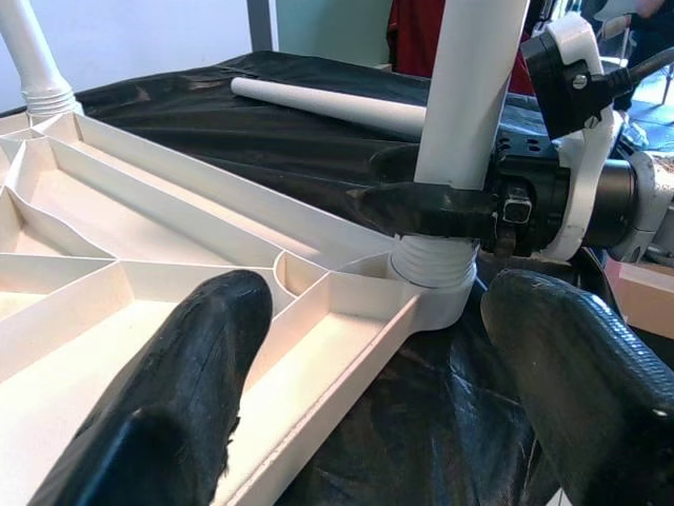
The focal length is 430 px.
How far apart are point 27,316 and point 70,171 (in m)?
0.219

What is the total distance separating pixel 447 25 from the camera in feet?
0.602

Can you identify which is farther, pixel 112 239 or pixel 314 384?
pixel 112 239

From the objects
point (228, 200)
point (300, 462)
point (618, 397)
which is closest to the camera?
point (618, 397)

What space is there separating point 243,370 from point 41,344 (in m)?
0.185

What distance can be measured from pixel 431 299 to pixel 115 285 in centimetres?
17.5

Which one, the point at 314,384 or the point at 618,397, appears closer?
the point at 618,397

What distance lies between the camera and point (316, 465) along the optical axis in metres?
0.182

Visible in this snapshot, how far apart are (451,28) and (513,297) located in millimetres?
138

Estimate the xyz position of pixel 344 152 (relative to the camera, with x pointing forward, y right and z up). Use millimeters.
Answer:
(446, 6, 102)

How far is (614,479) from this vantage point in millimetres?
61

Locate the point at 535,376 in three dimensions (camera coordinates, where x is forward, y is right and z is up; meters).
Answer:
(0.082, 0.038, -0.024)

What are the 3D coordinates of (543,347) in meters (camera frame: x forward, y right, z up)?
(0.079, 0.038, -0.018)

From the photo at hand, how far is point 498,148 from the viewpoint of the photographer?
0.210 metres

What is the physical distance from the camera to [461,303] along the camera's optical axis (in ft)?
0.793

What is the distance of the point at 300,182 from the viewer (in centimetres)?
39.0

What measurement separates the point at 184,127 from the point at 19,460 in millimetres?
409

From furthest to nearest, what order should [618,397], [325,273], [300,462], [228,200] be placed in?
1. [228,200]
2. [325,273]
3. [300,462]
4. [618,397]

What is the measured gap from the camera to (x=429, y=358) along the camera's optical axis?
0.741 feet

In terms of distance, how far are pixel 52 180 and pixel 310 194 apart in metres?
0.226

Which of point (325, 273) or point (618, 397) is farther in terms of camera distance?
point (325, 273)

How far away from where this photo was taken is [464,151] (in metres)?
0.204

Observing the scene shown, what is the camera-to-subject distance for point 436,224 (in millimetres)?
210
